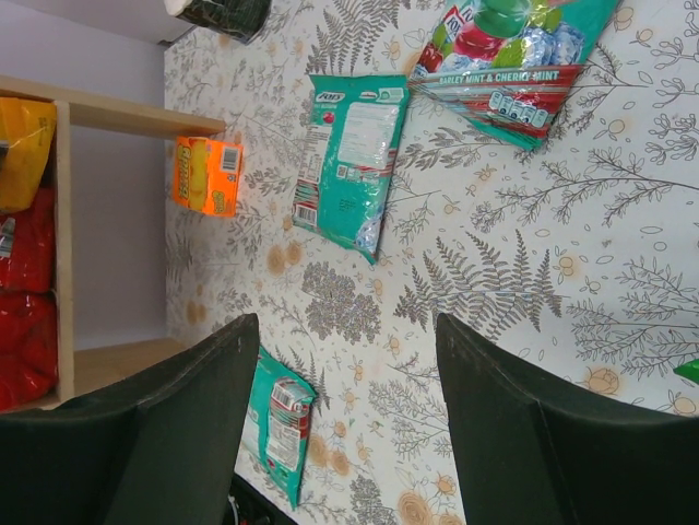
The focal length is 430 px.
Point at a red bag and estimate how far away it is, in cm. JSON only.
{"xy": [27, 316], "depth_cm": 51.3}
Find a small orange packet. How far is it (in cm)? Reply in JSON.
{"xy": [208, 164], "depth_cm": 59.5}
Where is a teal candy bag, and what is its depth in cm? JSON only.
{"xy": [357, 115], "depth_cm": 41.2}
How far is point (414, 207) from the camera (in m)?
0.394
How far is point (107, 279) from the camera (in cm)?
78.2
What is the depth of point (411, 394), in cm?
40.7
